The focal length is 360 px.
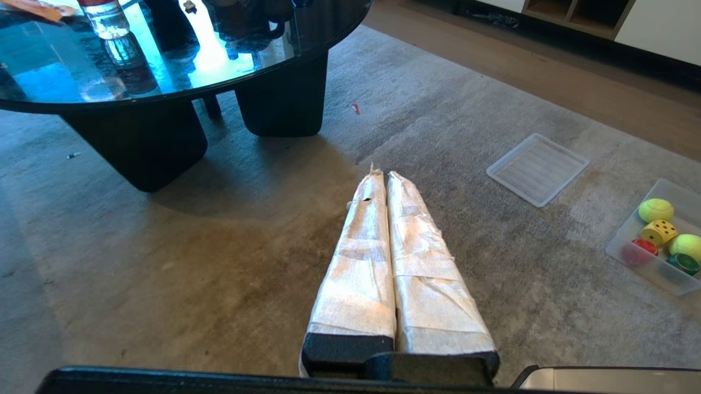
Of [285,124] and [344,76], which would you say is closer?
[285,124]

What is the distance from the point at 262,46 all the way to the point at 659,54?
140.9 centimetres

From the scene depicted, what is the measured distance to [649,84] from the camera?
4.311 feet

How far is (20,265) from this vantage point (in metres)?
0.845

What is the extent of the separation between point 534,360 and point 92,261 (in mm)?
1008

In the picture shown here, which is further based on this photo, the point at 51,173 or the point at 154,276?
the point at 51,173

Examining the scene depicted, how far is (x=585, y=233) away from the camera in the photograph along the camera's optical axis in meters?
0.872

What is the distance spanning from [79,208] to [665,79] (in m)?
2.034

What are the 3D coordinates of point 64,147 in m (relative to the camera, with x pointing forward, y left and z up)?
(1.134, 0.927, 0.178)

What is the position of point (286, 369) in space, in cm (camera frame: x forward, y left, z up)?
(67.8, 12.4, -32.2)

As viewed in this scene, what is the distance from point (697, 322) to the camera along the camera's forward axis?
724 mm

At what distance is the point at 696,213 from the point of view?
85.7cm

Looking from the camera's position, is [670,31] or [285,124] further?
[670,31]

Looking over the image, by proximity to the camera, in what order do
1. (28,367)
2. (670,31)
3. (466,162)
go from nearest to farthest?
(28,367)
(466,162)
(670,31)

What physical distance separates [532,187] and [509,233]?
0.191 metres

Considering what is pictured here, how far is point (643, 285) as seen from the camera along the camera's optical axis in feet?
2.548

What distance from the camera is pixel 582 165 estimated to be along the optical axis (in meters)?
1.028

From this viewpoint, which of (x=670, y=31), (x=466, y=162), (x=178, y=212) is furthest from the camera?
(x=670, y=31)

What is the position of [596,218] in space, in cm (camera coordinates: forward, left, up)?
(90.2, -63.1, -4.1)

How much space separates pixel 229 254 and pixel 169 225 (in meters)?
0.200

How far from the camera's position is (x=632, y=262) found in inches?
31.29

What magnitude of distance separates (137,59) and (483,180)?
2.831 ft

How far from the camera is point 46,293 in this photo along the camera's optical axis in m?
0.797
